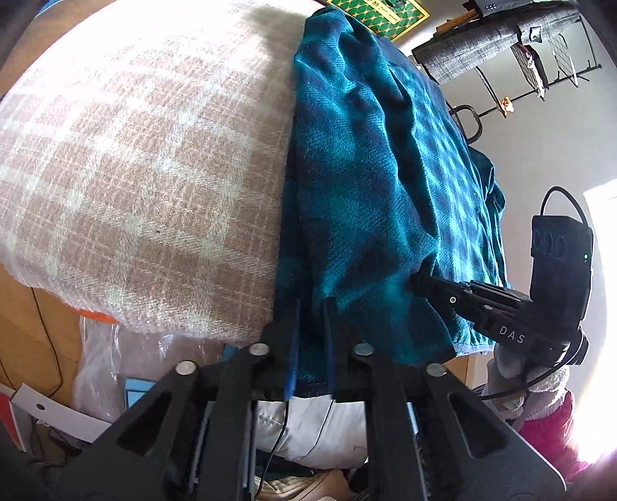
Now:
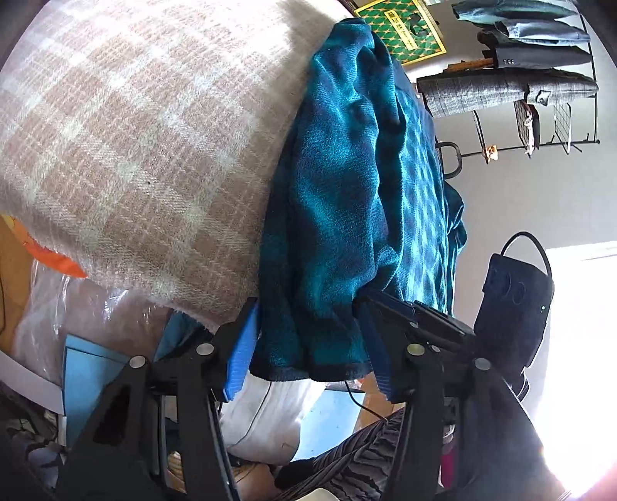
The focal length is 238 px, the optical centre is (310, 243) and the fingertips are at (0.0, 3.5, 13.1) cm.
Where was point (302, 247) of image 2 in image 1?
[321, 260]
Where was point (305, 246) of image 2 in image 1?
[325, 257]
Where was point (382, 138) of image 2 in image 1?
[390, 120]
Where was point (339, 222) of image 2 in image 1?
[362, 221]
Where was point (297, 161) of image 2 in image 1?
[302, 169]
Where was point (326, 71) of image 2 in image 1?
[311, 68]
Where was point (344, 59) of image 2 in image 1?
[326, 51]
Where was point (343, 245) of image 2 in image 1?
[370, 245]
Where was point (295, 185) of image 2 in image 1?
[304, 195]
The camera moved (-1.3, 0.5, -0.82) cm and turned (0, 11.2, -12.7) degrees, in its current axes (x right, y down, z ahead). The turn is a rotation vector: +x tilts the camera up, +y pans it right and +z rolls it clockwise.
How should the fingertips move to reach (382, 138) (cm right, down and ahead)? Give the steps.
In image 1: (390, 120)
Lens distortion: too large to triangulate
Depth by eye ~ 24.5 cm
Right of the camera ~ 8.2 cm
Down from the camera ~ -12.0 cm
From the fingertips = (right, down, depth) - fingertips = (8.2, -12.0, 24.5) - (0.0, 3.5, 13.1) = (8.2, -15.5, 11.4) cm
Would closing now pinch that exact spot? no
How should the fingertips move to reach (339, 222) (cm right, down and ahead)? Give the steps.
In image 1: (362, 221)
Lens distortion: small
With the camera's turn undone = (362, 221) rotated by (0, -11.2, 12.7) degrees = (318, 228)
Shift in x = 318 - 339 = -21 px
Pixels from centre = 318 - 310 = 8 px
Depth = (focal length * move right - pixels from centre * move ahead) / shift = (238 * (-1.3) - 8 * (-0.82)) / (-21) = (-309.4 - (-6.56)) / (-21) = -302.84 / (-21) = 14.4 cm
Right of the camera = (x - centre x) * depth / focal length = (339 - 310) * 14.4 / 238 = 1.8 cm
Down from the camera = (y - centre y) * depth / focal length = (222 - 243) * 14.4 / 238 = -1.3 cm
From the fingertips = (right, down, depth) - fingertips = (1.8, -1.3, 14.4) - (0.0, 3.5, 13.1) = (1.8, -4.8, 1.3) cm
Would closing now pinch that exact spot? no
